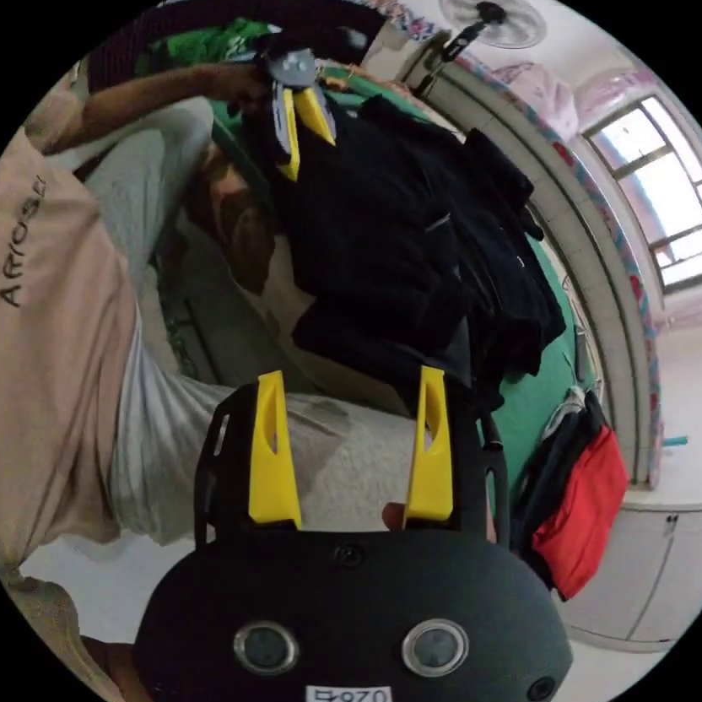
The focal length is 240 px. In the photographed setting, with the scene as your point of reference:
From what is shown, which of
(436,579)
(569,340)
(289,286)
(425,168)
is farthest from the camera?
(569,340)

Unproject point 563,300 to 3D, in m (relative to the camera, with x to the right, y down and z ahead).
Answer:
(0.738, -0.197, 0.622)

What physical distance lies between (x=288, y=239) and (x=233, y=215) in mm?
120

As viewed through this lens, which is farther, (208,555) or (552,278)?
(552,278)

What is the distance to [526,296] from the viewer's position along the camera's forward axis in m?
0.459

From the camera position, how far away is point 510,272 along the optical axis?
45.1cm

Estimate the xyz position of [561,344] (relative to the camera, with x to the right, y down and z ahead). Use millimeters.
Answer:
(647, -37, 557)

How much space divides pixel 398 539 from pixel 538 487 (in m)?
0.524

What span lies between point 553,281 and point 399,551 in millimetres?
948

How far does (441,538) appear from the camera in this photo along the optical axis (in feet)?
0.137

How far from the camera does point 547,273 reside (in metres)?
0.609

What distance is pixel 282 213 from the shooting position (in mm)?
304

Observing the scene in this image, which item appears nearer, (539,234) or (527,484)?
(527,484)

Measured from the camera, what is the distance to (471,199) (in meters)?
0.476

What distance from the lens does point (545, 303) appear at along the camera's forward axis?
0.488m

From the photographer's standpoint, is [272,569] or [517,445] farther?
[517,445]

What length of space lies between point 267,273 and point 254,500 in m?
0.320

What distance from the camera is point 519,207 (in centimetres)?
54.9

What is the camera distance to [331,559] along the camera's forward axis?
3.9 centimetres

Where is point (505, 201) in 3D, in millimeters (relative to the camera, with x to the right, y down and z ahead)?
(437, -445, 524)

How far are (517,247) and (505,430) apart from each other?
46.9 centimetres

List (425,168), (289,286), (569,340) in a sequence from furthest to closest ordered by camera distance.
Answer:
(569,340) > (425,168) > (289,286)

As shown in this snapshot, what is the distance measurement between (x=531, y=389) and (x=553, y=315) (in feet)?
0.765
